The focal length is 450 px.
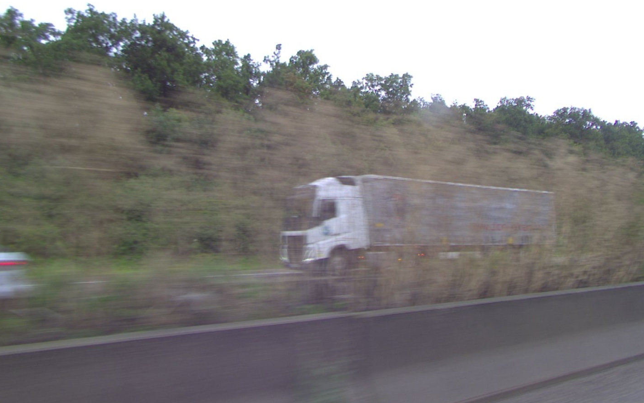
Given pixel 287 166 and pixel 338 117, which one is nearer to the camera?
pixel 338 117

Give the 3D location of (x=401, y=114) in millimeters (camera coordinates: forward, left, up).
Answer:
(5093, -872, 930)

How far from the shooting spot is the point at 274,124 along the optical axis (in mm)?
3858

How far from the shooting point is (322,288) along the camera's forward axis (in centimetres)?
448

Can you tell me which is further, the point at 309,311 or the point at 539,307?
the point at 539,307

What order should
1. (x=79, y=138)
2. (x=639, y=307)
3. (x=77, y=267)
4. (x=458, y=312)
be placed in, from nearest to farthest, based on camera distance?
(x=79, y=138)
(x=77, y=267)
(x=458, y=312)
(x=639, y=307)

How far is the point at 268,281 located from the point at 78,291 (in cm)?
156

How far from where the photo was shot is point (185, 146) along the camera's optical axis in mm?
3287

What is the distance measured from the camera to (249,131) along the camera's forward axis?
12.4 ft

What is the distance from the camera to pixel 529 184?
5.18 meters

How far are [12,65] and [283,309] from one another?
2645mm

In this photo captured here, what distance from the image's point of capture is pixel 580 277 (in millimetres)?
5716

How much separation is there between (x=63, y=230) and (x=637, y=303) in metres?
6.56

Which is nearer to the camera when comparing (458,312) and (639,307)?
(458,312)

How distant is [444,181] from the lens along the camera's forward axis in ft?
15.0

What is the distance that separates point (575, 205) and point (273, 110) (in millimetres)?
4308

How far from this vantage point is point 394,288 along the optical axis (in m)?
4.31

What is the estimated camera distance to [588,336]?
5.05m

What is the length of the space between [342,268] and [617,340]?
3.47 meters

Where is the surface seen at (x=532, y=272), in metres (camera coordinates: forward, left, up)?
(5.32, -2.42, -0.80)

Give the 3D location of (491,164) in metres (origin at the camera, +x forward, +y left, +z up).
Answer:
(5.49, -2.01, 0.42)

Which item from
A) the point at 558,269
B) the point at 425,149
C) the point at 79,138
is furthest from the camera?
the point at 558,269

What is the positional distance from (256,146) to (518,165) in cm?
371
